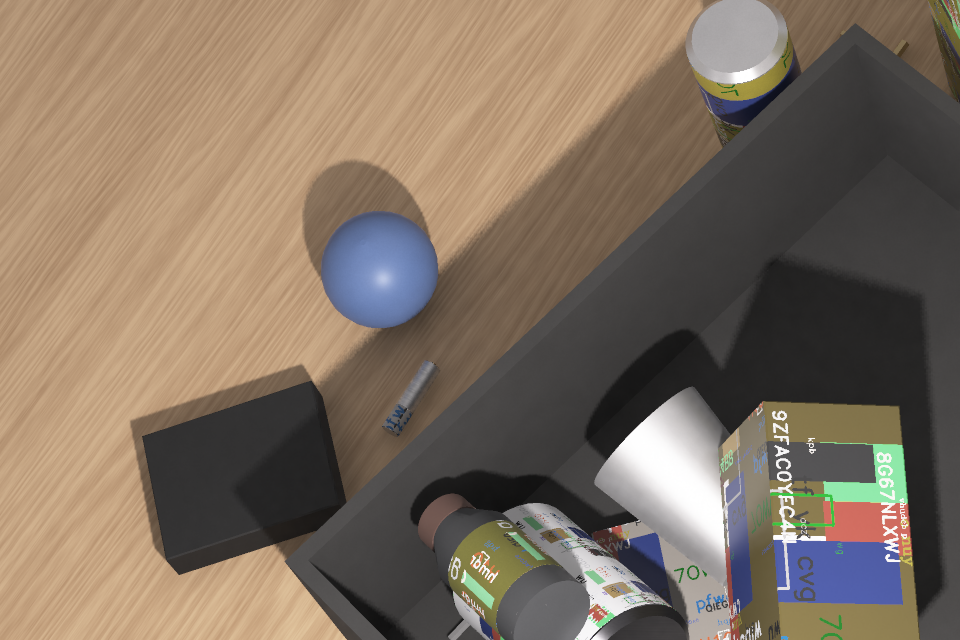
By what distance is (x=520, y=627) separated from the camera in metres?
1.549

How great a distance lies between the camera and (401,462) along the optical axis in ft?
5.307

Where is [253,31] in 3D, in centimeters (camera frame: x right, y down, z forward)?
(-13.3, -16.9, 190.7)

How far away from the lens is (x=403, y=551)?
166.7 centimetres

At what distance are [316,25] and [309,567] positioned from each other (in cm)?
41.5

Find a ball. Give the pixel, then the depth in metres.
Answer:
(379, 269), 1.743 metres

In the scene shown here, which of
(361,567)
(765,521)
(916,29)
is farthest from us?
(916,29)

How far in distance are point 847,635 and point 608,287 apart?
0.762 feet

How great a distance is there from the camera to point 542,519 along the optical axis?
1.640m

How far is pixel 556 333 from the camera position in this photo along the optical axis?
1.635m

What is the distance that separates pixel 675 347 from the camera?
5.680 ft

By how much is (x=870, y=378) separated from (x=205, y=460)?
360 mm

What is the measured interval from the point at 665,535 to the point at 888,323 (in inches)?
7.24

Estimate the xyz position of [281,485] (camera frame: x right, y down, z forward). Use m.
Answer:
(-0.106, 0.089, 1.741)

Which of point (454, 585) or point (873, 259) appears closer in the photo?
point (454, 585)

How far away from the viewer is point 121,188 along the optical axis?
1.881 m

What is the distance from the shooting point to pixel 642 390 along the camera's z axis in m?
1.734

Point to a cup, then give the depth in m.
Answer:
(675, 479), 1.611 m

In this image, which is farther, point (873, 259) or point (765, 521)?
point (873, 259)
